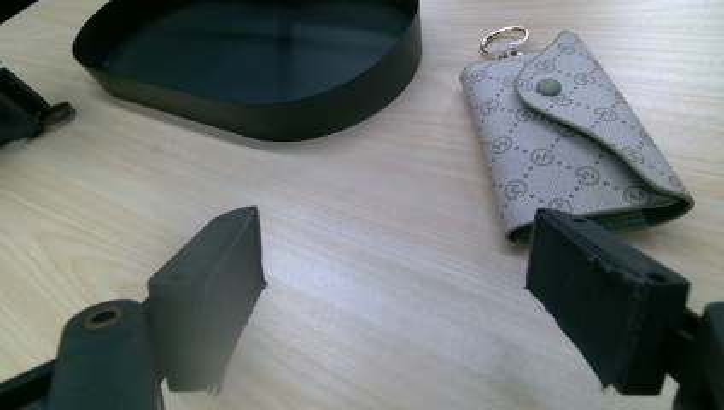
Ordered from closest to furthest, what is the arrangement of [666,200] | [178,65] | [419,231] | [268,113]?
[666,200] → [419,231] → [268,113] → [178,65]

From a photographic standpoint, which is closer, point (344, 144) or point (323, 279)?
point (323, 279)

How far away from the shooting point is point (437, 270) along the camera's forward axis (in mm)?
155

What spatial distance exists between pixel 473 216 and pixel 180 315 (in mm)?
131

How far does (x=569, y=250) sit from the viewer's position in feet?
0.262

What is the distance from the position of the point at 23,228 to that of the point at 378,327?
0.229 meters

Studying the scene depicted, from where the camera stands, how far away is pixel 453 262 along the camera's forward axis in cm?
15.6

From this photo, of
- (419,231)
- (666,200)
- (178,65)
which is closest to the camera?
(666,200)

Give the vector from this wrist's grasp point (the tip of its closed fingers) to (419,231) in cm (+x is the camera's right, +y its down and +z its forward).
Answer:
(1.7, 0.3, 5.5)

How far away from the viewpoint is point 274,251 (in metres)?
0.177

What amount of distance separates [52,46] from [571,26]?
0.471m

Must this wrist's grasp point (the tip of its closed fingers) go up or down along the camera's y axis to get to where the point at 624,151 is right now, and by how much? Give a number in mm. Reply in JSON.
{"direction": "up", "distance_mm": 28}

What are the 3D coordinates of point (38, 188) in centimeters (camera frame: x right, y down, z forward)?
(-21.4, -1.1, 24.4)

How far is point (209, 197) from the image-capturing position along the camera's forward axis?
20.7 cm

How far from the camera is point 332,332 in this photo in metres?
0.149

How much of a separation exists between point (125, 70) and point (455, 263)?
1.045ft

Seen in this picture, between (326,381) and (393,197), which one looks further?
(393,197)

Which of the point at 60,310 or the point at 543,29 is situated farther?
the point at 543,29

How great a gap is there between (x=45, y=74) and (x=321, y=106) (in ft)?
1.037

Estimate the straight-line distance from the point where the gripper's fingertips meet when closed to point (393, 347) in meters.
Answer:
0.054

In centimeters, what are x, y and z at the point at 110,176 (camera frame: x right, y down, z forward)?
(-16.0, -1.9, 23.6)

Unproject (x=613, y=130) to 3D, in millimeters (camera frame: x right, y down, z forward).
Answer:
(99, -29, 143)

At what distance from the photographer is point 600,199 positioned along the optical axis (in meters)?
0.136

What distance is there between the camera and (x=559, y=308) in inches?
3.38

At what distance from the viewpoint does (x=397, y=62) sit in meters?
0.206

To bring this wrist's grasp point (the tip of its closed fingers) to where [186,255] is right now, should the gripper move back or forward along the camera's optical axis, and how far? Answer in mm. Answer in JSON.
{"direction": "back", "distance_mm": 40}

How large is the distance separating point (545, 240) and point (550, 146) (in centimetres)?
7.8
